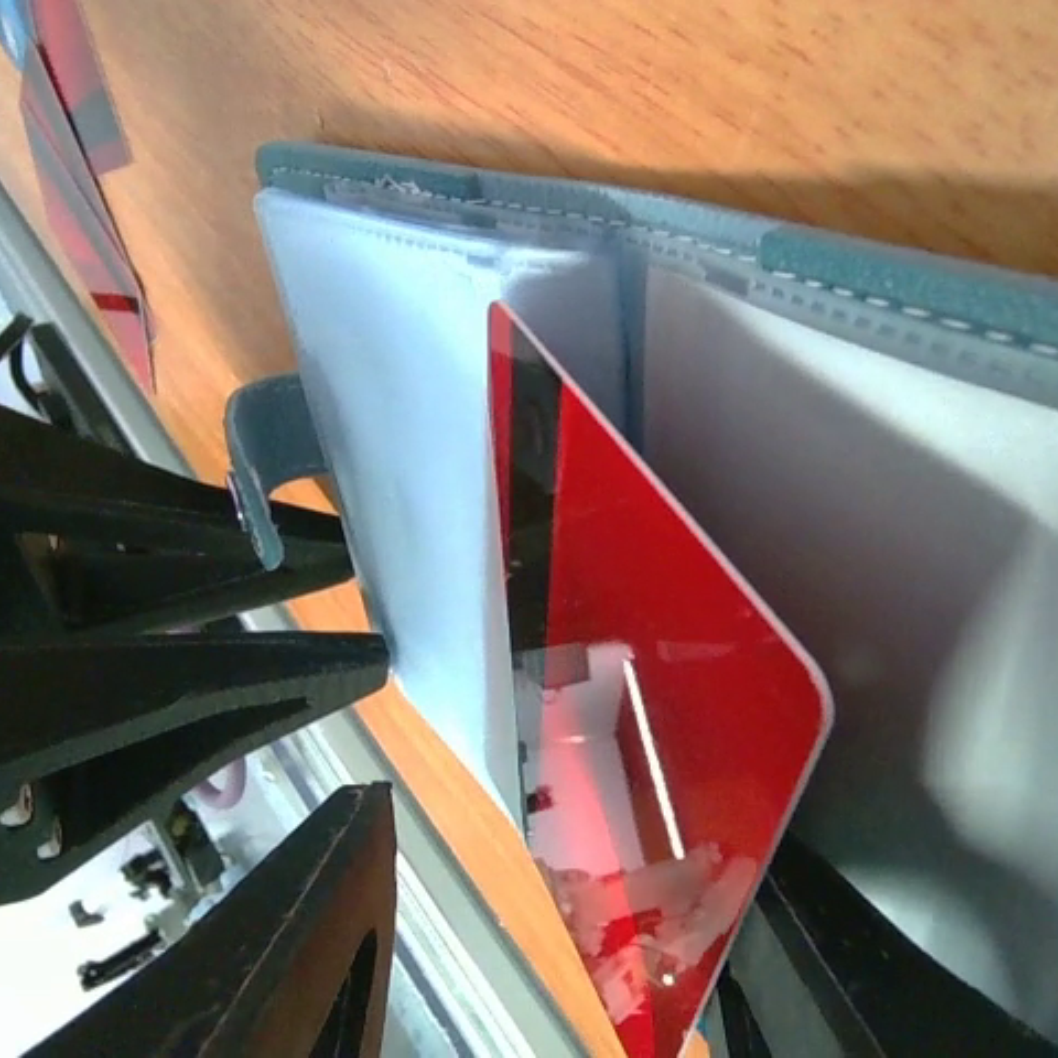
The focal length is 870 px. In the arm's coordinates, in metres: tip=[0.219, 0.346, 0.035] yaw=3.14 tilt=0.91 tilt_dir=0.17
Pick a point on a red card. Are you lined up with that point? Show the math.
Red card: pixel (673, 710)
Where the gripper would land if lowered vertically: (588, 800)
Offset right in the image ≈ 0.011 m
Offset up in the image ≈ 0.024 m
Image right, in the arm's axes = (cos(yaw), sin(yaw)) = (cos(3.14), sin(3.14)) = (-1.000, 0.002)
Image up, in the arm's axes = (-sin(yaw), cos(yaw)) = (-0.002, -1.000)
Move = offset right × image right + offset up × image up = 0.011 × (-1.000, 0.002) + 0.024 × (-0.002, -1.000) = (-0.011, -0.024) m
Target = tip + move = (0.219, 0.346) + (-0.011, -0.024) = (0.208, 0.322) m
Distance to move = √((-0.011)² + (-0.024)²) = 0.026 m
Lined up (within 0.02 m)? 0.026 ≥ 0.02, so no
